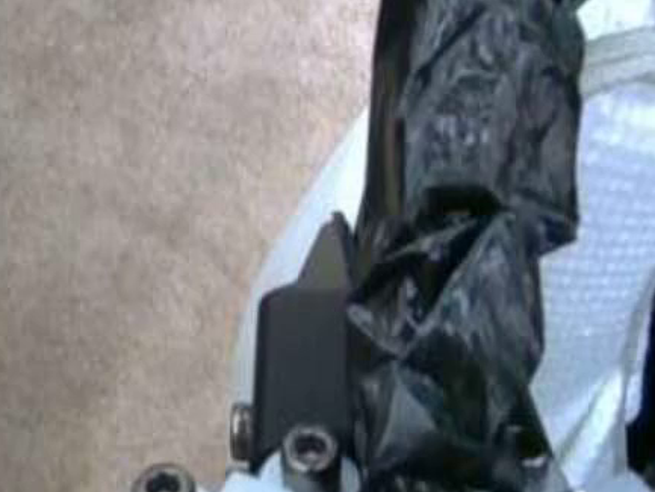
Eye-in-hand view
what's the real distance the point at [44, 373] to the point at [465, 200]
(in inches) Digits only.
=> 17.1
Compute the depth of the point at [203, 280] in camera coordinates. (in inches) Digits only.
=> 22.0
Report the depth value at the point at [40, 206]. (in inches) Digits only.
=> 20.8
